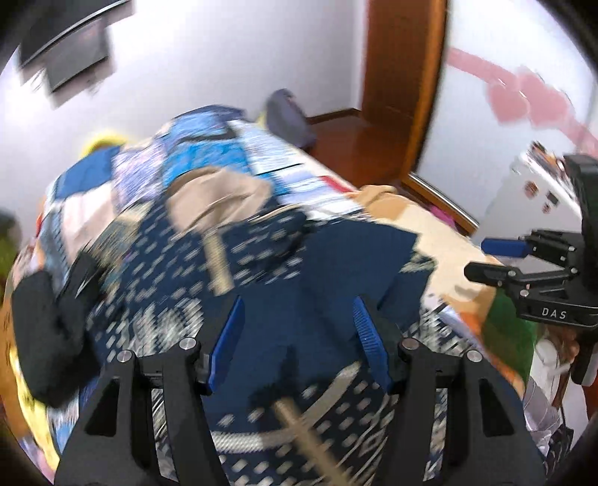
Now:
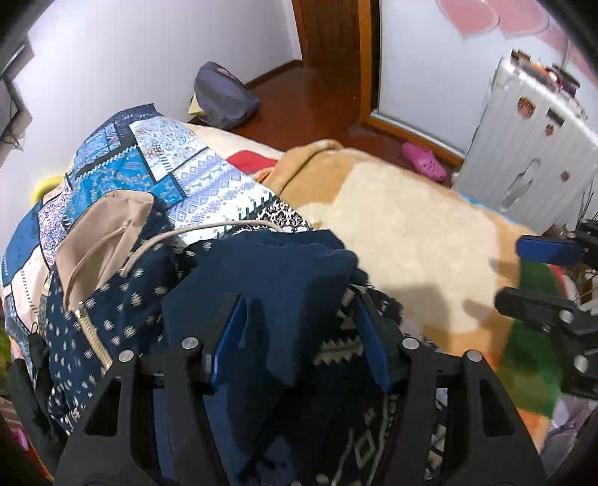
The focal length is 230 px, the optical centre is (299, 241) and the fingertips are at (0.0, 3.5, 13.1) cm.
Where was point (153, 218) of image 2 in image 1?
[272, 196]
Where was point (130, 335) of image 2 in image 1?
[262, 258]
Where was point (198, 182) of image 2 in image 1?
[297, 185]
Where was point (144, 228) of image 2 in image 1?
[265, 201]
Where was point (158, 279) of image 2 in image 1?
[296, 228]
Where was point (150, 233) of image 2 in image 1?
[270, 205]
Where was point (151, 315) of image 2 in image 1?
[287, 250]
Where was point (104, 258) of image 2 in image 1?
[227, 208]
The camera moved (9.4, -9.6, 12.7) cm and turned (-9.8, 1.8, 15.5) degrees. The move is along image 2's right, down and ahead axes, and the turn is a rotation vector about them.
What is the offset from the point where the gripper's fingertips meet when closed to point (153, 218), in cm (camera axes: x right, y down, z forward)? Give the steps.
In image 1: (272, 196)
Lens distortion: too large to triangulate
Estimated depth ≈ 23.9 cm
Right of the camera ≈ -17.9 cm
Down from the camera ≈ -2.8 cm
Offset = (right, down, depth) − fingertips = (-17.9, -2.8, 23.9) − (0.0, 3.5, 13.1) = (-17.9, -6.3, 10.8) cm
Would closing now pinch that exact spot? no
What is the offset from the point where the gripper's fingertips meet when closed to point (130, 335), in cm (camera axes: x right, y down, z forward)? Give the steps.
In image 1: (262, 258)
Lens distortion: too large to triangulate
Estimated depth ≈ 14.7 cm
Right of the camera ≈ -14.7 cm
Down from the camera ≈ 8.2 cm
Offset = (right, down, depth) − fingertips = (-14.7, 8.2, 14.7) − (0.0, 3.5, 13.1) = (-14.7, 4.7, 1.6) cm
Would closing now pinch that exact spot? no
